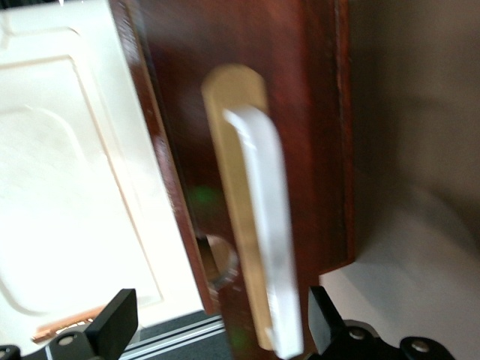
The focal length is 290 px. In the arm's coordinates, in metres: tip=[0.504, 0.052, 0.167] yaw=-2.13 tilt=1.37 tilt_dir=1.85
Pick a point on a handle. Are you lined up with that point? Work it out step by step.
Handle: pixel (266, 233)
Where the gripper would land if lowered straight down: (263, 263)
Gap right in the image: about -0.006 m
Gap up in the image: about 0.027 m
Image right, in the arm's axes = (cos(yaw), sin(yaw)) = (cos(-2.13), sin(-2.13)) = (-0.531, -0.848)
Image up, in the arm's axes = (-sin(yaw), cos(yaw)) = (0.848, -0.531)
Move = gap right * image right + gap up * image up = -0.006 * (-0.531, -0.848) + 0.027 * (0.848, -0.531) = (0.026, -0.009) m
Goal = tip + move = (0.504, 0.052) + (0.026, -0.009) = (0.530, 0.043) m
Distance to move = sqrt(0.026^2 + (-0.009)^2) = 0.028 m
Lined up (within 0.02 m)? 0.028 >= 0.02, so no
